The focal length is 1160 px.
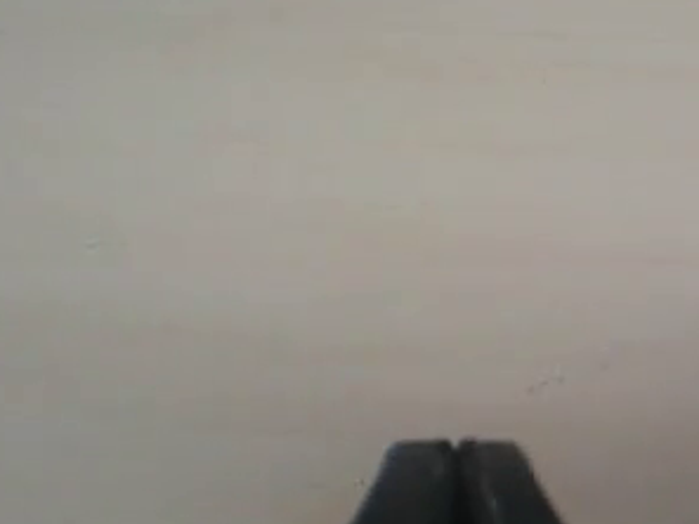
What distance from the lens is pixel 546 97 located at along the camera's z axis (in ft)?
1.706

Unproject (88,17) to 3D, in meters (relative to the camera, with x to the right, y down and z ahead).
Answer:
(-0.132, -0.125, 0.602)

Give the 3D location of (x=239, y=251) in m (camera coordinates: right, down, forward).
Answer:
(-0.041, -0.004, 0.439)

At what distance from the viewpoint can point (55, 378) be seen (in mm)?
390

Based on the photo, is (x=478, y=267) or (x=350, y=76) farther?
(x=350, y=76)

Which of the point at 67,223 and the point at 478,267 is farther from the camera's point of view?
the point at 67,223

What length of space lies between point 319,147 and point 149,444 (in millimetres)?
174

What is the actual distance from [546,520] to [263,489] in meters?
0.256

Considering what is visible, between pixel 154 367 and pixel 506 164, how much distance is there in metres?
0.172

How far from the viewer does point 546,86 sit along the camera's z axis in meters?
0.528

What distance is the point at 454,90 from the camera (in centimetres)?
52.8

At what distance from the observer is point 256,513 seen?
13.40 inches

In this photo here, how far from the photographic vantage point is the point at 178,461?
35.8cm

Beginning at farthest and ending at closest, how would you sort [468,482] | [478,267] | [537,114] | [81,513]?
[537,114] > [478,267] > [81,513] > [468,482]

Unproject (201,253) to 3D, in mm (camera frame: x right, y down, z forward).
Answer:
(-55, -3, 439)

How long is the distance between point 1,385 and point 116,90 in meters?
0.193

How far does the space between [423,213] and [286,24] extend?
18.1 centimetres

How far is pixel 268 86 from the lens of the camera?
539 millimetres

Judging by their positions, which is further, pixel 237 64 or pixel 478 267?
pixel 237 64

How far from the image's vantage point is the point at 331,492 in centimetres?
34.4

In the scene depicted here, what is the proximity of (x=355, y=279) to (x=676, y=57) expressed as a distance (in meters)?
0.221

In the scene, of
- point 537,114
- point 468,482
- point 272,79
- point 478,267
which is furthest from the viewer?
point 272,79

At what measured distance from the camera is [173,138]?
505 millimetres
